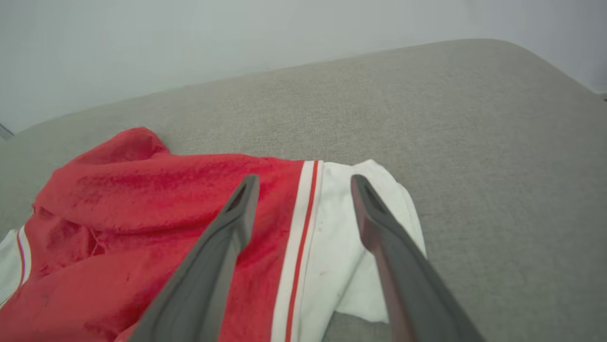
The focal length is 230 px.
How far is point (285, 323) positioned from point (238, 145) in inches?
7.43

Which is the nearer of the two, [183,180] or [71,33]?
[183,180]

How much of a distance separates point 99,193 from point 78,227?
45 millimetres

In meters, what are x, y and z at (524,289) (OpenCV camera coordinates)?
(0.145, 0.079, 0.143)

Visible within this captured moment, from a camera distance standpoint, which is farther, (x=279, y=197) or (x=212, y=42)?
(x=212, y=42)

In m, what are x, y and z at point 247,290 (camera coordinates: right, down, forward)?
(-0.040, 0.088, 0.166)

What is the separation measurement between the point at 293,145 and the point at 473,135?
0.593ft

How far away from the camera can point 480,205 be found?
0.589ft

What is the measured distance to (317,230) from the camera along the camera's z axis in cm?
18.2

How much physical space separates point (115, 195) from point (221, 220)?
0.618 ft

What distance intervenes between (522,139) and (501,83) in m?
0.104

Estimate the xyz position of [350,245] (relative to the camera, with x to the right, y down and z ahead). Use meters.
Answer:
(0.036, 0.057, 0.171)

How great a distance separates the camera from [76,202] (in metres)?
0.199

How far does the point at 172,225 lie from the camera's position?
0.644ft

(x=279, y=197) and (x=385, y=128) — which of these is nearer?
(x=279, y=197)

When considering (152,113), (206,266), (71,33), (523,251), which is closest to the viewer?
(206,266)

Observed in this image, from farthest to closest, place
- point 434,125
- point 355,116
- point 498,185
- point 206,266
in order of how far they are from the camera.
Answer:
point 355,116
point 434,125
point 498,185
point 206,266

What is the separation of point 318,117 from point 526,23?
0.603 m

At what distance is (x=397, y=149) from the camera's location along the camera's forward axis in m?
0.227

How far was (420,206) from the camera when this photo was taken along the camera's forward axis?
7.37 inches

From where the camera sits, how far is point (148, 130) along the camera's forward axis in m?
0.283

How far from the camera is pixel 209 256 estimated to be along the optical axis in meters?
0.069

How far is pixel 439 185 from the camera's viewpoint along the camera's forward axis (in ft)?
0.643
